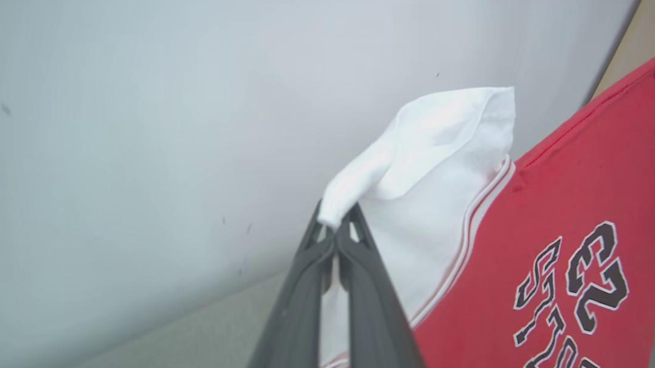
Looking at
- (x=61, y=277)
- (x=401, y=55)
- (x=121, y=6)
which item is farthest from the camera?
(x=401, y=55)

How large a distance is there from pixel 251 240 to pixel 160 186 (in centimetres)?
15.2

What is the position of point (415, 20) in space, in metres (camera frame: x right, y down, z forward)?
(0.130, -0.242, 0.432)

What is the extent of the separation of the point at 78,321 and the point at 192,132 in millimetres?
253

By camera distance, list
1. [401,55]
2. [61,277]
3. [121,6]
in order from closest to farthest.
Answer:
[121,6] → [61,277] → [401,55]

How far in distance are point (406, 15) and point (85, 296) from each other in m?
0.537

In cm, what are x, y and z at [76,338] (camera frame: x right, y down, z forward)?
(-29.3, 18.0, 32.5)

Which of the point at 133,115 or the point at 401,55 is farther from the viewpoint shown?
the point at 401,55

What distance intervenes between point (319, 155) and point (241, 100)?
5.68 inches

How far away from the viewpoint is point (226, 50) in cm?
30.1

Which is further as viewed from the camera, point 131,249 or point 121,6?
point 131,249

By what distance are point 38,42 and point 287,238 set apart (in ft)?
1.167

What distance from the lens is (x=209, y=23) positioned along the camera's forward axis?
0.281m

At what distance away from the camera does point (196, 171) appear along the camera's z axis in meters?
0.334

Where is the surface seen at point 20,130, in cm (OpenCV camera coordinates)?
(-24.7, -4.4, 22.9)

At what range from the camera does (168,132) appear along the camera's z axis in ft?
0.985

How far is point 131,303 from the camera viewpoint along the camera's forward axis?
1.149 feet

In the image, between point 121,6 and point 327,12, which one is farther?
point 327,12

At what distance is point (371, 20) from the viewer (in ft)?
1.273

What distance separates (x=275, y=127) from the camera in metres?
0.373

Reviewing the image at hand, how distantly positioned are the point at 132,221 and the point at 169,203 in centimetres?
4.1

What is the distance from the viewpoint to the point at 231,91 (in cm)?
32.0

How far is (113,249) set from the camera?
31.3 cm
